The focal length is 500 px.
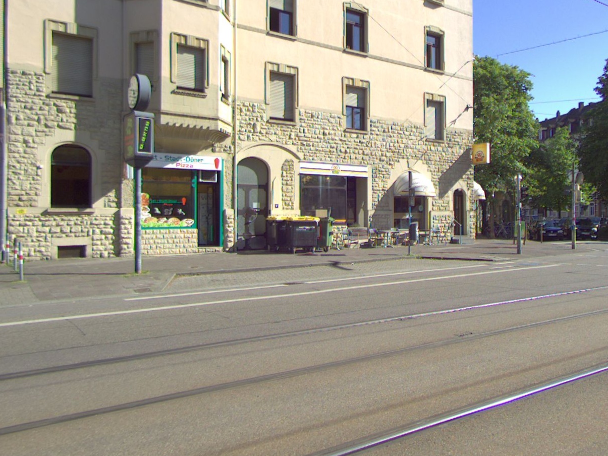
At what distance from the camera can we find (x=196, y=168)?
18629 millimetres

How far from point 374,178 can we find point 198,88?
913 centimetres

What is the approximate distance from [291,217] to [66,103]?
8343 millimetres

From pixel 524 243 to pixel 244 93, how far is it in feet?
48.1

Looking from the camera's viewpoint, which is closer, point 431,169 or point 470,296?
point 470,296

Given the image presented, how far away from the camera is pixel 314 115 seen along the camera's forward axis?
21259mm

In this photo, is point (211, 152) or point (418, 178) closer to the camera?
point (211, 152)

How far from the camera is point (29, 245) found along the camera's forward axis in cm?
1609

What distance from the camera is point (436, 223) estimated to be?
82.0ft

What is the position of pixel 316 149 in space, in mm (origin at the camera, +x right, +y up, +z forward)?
(543, 3272, 21304)

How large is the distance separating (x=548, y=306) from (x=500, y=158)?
25139 millimetres

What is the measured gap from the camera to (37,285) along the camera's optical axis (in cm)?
1150

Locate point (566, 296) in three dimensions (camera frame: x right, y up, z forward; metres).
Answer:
(4.66, -1.16, 8.52)

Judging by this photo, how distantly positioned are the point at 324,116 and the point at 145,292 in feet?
41.9

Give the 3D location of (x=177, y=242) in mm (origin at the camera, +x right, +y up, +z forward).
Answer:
(-4513, -488, 18285)

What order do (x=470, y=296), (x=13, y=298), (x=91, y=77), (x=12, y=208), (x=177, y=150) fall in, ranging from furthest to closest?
1. (x=177, y=150)
2. (x=91, y=77)
3. (x=12, y=208)
4. (x=13, y=298)
5. (x=470, y=296)

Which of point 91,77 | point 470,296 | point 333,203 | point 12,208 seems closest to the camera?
point 470,296

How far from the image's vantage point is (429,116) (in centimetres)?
2499

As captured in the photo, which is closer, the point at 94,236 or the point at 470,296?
the point at 470,296

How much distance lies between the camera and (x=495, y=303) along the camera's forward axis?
8.01 metres

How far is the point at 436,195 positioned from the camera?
25074 millimetres

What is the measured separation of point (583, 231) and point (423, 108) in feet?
54.6

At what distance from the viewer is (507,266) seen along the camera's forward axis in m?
14.5
